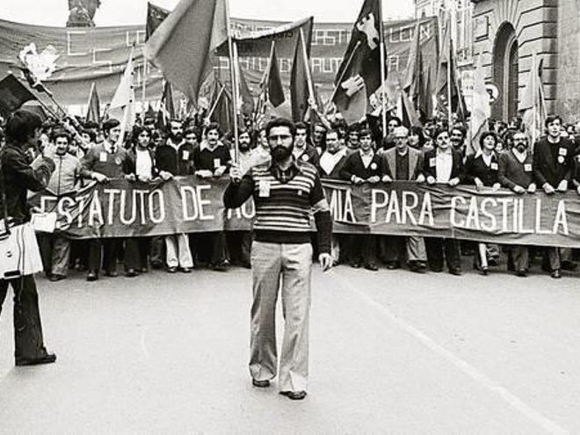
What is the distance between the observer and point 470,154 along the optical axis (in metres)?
13.1

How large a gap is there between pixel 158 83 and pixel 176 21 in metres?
12.7

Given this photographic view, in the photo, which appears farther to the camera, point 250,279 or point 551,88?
point 551,88

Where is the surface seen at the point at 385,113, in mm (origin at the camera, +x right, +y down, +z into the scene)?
(1381, -1502, 13984)

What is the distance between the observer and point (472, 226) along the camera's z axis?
12502 millimetres

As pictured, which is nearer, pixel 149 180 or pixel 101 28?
pixel 149 180

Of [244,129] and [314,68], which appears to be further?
[314,68]

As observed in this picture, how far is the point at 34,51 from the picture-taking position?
20147 millimetres

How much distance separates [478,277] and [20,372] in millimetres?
6518

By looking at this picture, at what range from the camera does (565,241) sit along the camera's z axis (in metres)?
12.2

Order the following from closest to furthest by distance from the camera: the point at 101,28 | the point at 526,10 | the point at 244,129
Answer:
1. the point at 244,129
2. the point at 101,28
3. the point at 526,10

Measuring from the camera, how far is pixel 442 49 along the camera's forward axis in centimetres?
1893

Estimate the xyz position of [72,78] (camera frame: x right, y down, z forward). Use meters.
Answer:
(-4.75, -3.03, 21.16)

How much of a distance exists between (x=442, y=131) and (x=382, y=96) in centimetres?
171

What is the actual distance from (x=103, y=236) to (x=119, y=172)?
0.94 m

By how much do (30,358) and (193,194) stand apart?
5562mm

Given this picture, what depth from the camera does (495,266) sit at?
13106 mm

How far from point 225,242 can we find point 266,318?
6.20m

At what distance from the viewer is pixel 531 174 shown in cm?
1266

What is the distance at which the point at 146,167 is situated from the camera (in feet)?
41.7

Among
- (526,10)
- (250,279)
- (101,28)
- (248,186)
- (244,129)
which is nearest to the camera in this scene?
(248,186)

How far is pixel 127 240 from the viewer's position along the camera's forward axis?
12402 mm

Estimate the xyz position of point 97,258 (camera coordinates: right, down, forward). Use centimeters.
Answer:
(-241, 52, 1212)
